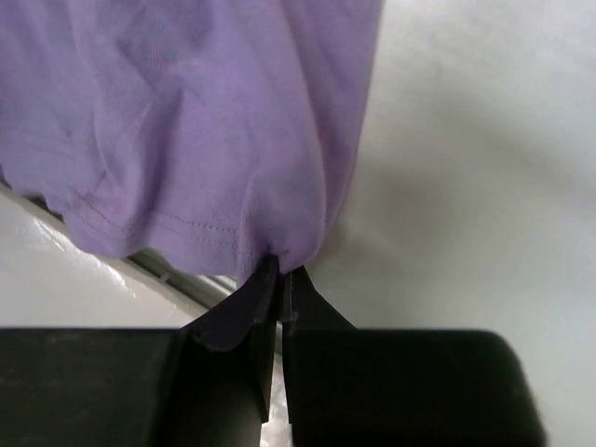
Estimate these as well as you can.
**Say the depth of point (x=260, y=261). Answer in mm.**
145

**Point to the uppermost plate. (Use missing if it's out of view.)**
missing

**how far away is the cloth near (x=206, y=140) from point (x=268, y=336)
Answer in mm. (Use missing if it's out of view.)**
74

